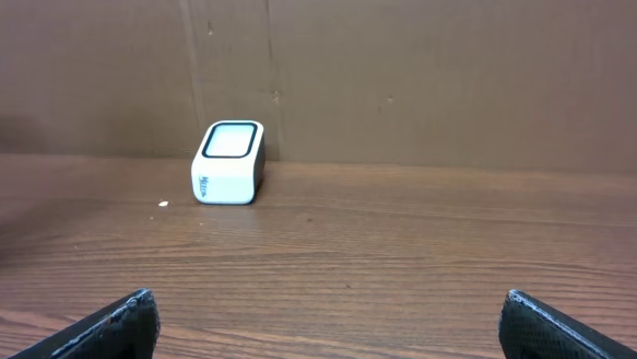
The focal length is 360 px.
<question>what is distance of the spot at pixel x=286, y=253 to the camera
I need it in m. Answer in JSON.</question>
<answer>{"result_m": 0.41}</answer>
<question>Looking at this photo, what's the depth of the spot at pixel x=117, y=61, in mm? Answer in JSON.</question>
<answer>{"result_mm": 629}</answer>
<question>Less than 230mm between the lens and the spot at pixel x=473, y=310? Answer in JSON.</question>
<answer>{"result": false}</answer>
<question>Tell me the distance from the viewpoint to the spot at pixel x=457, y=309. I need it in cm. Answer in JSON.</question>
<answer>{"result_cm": 32}</answer>
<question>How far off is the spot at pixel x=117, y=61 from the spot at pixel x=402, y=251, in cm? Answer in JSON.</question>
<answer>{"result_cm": 58}</answer>
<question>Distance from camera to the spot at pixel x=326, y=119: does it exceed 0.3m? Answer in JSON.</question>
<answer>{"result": true}</answer>
